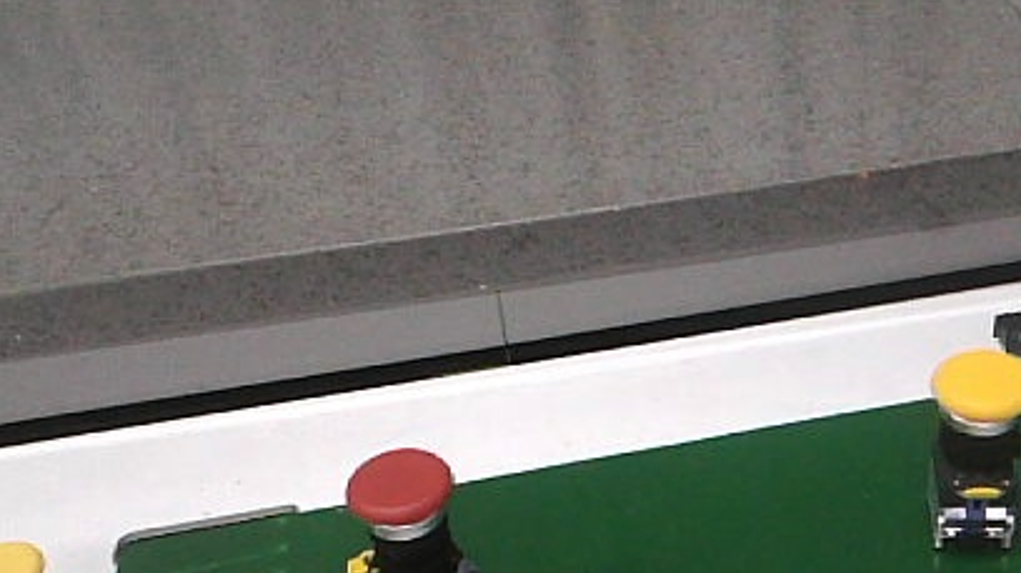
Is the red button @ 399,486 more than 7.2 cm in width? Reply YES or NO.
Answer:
NO.
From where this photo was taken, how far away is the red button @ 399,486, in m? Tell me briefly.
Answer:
From the lens, the red button @ 399,486 is about 0.435 m away.
